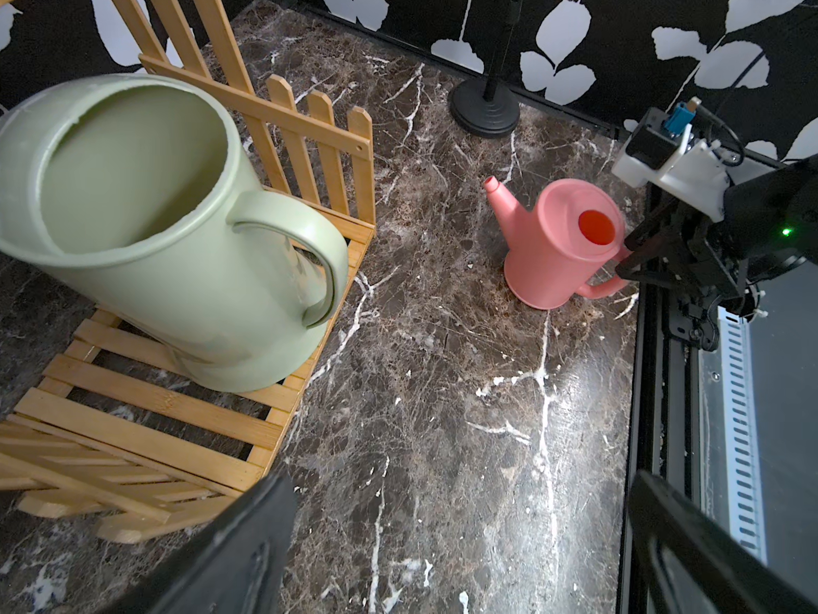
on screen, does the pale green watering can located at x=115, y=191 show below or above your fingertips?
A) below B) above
B) above
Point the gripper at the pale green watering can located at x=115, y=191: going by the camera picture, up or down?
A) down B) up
B) up
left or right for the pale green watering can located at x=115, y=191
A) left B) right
A) left
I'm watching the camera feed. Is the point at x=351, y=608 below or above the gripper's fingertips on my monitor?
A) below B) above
A) below
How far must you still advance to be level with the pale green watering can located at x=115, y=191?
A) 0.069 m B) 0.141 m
B) 0.141 m
